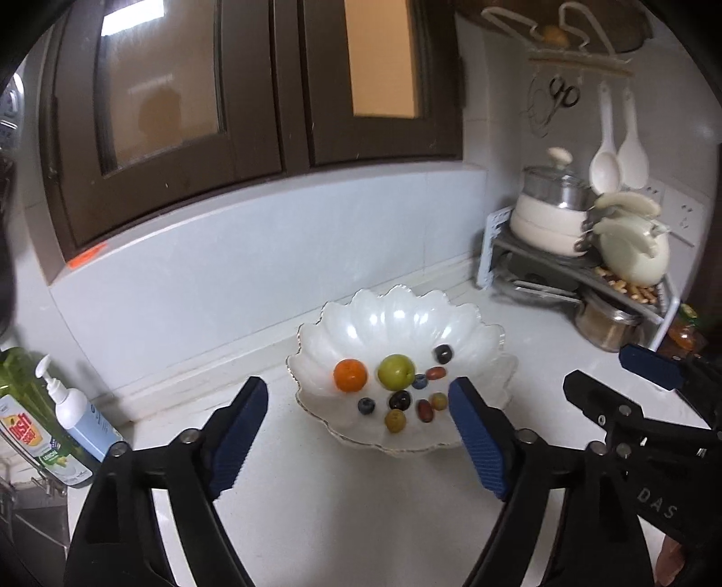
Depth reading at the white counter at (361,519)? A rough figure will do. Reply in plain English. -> I'd estimate 22 cm.
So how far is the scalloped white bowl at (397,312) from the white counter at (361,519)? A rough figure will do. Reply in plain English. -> That's roughly 31 cm.
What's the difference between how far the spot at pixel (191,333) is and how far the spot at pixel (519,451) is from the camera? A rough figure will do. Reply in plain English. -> The gap is 27 cm.
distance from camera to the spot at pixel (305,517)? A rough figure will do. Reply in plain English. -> That's 23 cm.
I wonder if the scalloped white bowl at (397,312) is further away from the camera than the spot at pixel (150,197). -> Yes.
